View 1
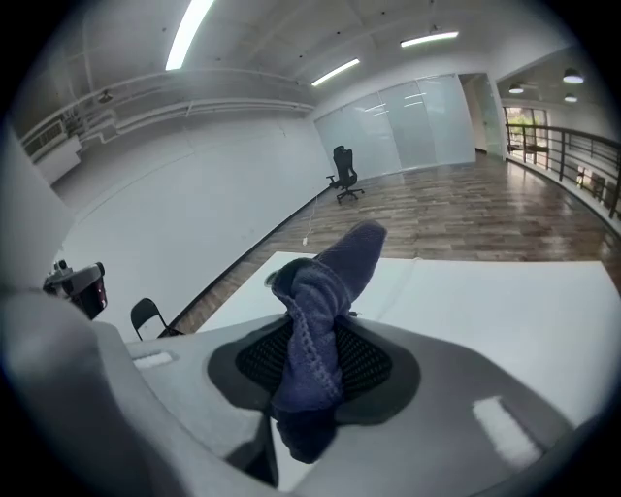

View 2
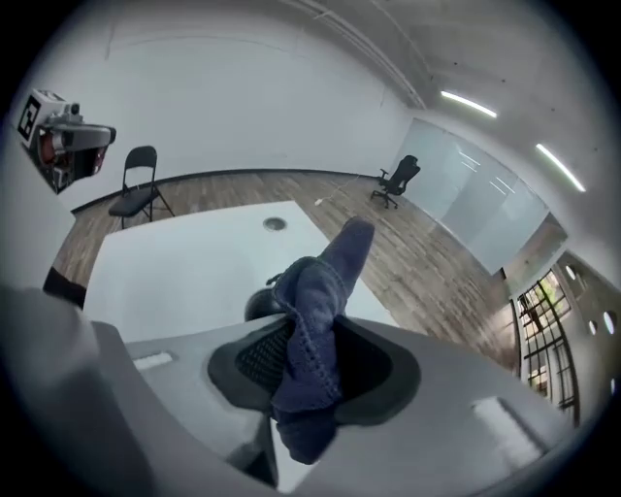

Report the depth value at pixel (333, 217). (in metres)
Approx. 1.93 metres
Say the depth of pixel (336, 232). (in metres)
Approx. 1.72 metres
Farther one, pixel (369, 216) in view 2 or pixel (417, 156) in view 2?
Pixel (417, 156) in view 2
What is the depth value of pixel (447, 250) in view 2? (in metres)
Approx. 2.25 metres
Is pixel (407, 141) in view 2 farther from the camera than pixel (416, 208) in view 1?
Yes
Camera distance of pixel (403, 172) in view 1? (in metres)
Approx. 3.26 metres
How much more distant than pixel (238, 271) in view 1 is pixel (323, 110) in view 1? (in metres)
Approx. 1.10 metres
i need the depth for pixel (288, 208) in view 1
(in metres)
Approx. 3.38 metres
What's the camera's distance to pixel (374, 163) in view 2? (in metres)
Approx. 3.62 metres
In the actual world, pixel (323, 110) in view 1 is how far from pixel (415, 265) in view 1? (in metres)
Approx. 5.01 metres
